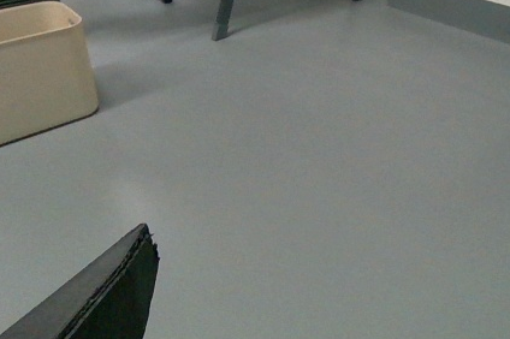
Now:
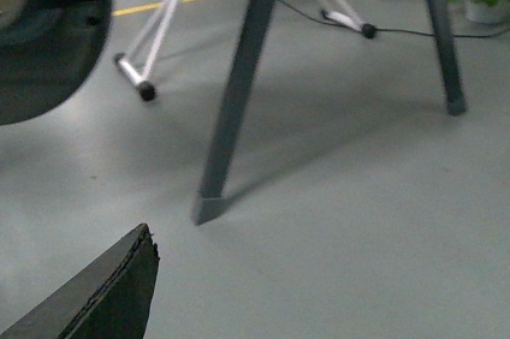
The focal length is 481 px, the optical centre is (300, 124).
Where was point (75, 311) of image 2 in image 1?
on the gripper
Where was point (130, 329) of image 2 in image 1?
on the gripper
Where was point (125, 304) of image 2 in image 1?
on the gripper
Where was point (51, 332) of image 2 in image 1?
on the gripper
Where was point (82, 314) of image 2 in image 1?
on the gripper
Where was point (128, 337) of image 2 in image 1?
on the gripper
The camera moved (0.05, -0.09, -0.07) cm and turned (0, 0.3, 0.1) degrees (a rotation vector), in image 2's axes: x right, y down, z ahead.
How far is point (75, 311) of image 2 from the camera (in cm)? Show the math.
In image 1: it moves with the camera, so can't triangulate
Depth by eye ≈ 7.3 cm
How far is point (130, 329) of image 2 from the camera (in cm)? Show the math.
In image 1: it moves with the camera, so can't triangulate
Depth by eye ≈ 8.8 cm
